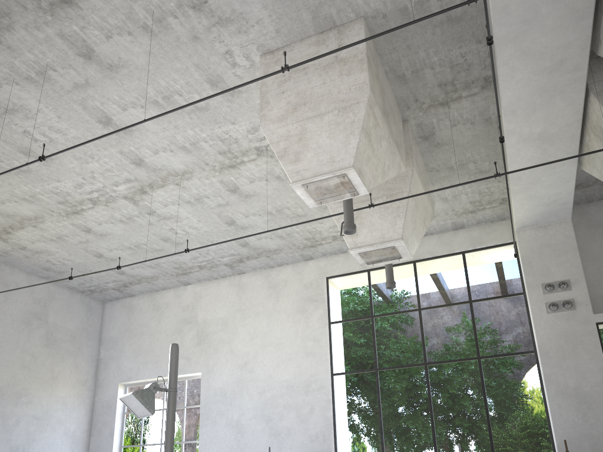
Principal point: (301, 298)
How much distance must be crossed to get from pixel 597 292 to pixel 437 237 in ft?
15.3

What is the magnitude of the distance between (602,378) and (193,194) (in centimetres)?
1118

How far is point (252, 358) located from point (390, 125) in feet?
33.7

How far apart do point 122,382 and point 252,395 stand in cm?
570

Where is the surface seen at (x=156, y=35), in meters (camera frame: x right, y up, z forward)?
(-2.45, 4.46, 8.76)

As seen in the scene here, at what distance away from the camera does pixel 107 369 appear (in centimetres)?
1999

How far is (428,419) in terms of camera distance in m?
25.1

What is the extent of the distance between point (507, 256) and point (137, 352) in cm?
2135

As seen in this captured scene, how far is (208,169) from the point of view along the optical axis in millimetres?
12508

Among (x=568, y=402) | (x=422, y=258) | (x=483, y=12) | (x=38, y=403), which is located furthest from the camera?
(x=38, y=403)

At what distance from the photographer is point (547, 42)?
820 cm

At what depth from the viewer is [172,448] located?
2877 millimetres

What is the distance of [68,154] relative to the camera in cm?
1180

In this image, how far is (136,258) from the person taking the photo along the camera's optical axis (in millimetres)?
17236

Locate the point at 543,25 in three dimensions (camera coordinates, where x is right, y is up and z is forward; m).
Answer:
(3.69, 4.17, 7.89)

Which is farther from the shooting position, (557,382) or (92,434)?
(92,434)

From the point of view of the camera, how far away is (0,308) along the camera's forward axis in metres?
16.8

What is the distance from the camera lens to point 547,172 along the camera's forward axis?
11.7 m

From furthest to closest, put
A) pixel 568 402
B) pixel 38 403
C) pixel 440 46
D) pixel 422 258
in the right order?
pixel 38 403 → pixel 422 258 → pixel 568 402 → pixel 440 46

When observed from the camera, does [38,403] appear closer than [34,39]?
No

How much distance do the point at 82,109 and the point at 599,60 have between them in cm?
993

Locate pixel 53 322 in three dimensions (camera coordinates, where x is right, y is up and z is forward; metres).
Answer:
(-8.94, -0.90, 18.63)
